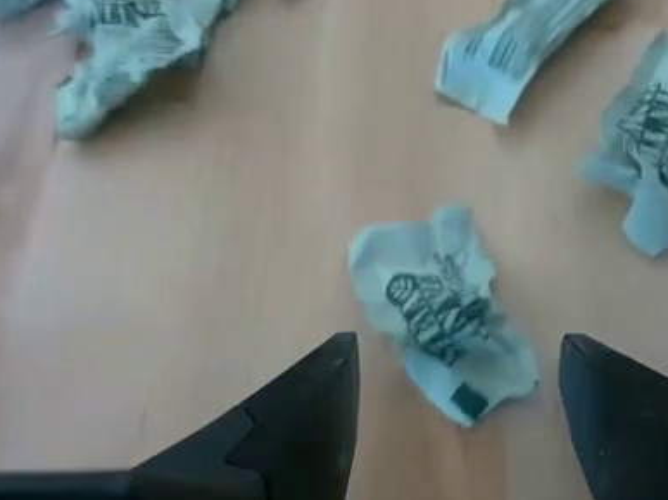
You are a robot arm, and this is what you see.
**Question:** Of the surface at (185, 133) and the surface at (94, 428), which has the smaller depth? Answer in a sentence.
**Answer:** Between the surface at (185, 133) and the surface at (94, 428), the lens is nearest to the surface at (94, 428).

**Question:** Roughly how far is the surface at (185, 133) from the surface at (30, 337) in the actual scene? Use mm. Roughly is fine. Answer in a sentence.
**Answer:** Taking depth into account, the surface at (185, 133) and the surface at (30, 337) are 68 mm apart.

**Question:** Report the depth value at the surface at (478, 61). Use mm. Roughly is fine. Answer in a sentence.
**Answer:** From the viewpoint of this photo, the surface at (478, 61) is 140 mm away.

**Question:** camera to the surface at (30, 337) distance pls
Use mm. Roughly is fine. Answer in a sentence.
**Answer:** Relative to the camera, the surface at (30, 337) sits at a depth of 156 mm.

